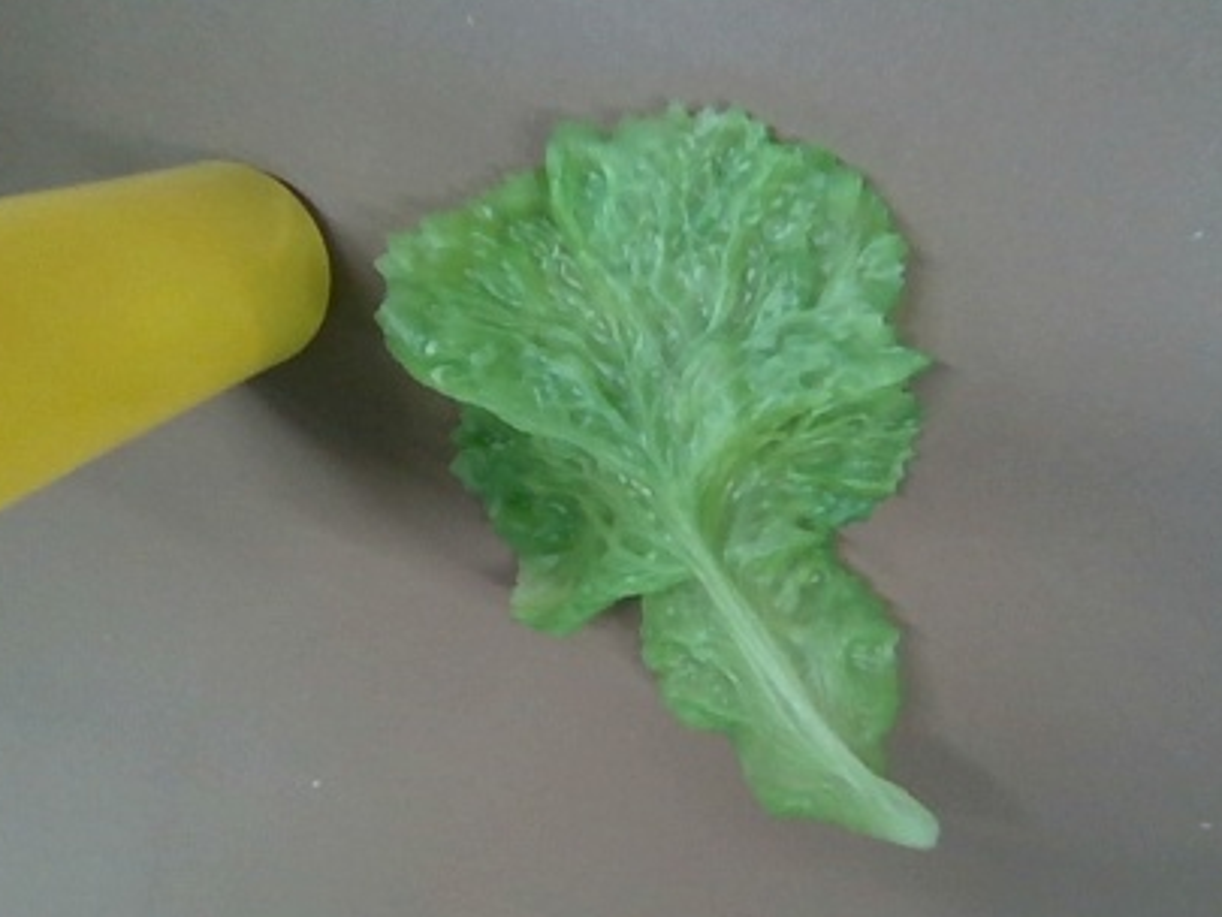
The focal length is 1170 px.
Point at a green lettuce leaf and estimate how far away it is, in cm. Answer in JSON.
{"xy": [656, 327], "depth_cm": 24.8}
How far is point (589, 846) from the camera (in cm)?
33.0
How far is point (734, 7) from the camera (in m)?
0.234
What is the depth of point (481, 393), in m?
0.249
